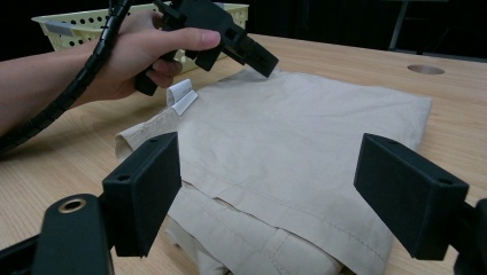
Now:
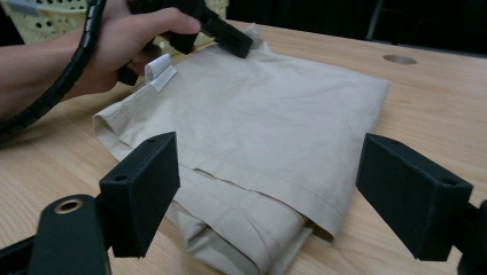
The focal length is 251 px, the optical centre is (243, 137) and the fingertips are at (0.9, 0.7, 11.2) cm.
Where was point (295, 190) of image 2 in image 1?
[325, 228]
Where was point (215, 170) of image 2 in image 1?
[237, 200]
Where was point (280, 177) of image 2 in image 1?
[308, 211]
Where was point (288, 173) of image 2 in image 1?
[317, 207]
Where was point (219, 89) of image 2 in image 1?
[243, 110]
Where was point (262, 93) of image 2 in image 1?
[288, 113]
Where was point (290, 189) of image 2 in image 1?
[319, 227]
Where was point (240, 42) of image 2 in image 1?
[266, 62]
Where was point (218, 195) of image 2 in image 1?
[241, 232]
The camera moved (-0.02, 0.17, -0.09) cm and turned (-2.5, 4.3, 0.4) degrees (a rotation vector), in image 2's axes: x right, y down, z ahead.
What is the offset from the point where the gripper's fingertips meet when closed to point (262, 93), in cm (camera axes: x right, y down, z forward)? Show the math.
Same point in image 1: (288, 113)
Lens distortion: small
With the camera's turn undone = (288, 113) rotated by (2.5, -4.3, -0.4) degrees = (269, 102)
Disparity in y = 102 − 93 = 9 px, too small to triangulate
Estimated depth ≈ 23.2 cm
Right of the camera = (x − centre x) × depth / focal length = (262 − 243) × 23.2 / 251 = 1.8 cm
Down from the camera = (y − centre y) × depth / focal length = (93 − 137) × 23.2 / 251 = -4.1 cm
From the fingertips = (right, down, depth) − fingertips = (1.8, -4.1, 23.2) − (0.9, 0.7, 11.2) = (0.9, -4.8, 12.0) cm
Is that point where the fingertips would close? no
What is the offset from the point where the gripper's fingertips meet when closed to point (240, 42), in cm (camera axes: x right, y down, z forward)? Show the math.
Same point in image 1: (266, 62)
Lens distortion: small
With the camera's turn undone = (266, 62) rotated by (2.5, -4.3, -0.4) degrees = (247, 50)
Disparity in y = 50 − 42 = 8 px, too small to triangulate
Estimated depth ≈ 27.8 cm
Right of the camera = (x − centre x) × depth / focal length = (240 − 243) × 27.8 / 251 = -0.3 cm
Down from the camera = (y − centre y) × depth / focal length = (42 − 137) × 27.8 / 251 = -10.5 cm
From the fingertips = (right, down, depth) − fingertips = (-0.3, -10.5, 27.8) − (0.9, 0.7, 11.2) = (-1.2, -11.2, 16.6) cm
Is that point where the fingertips would close? no
